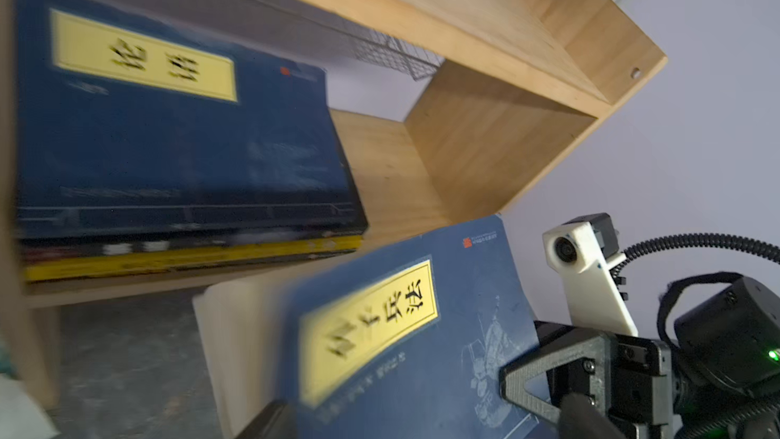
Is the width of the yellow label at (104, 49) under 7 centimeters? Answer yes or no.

Yes.

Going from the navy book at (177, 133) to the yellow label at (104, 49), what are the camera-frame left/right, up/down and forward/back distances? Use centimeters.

Left: 3.3 centimeters / up: 4.2 centimeters / back: 1.5 centimeters.

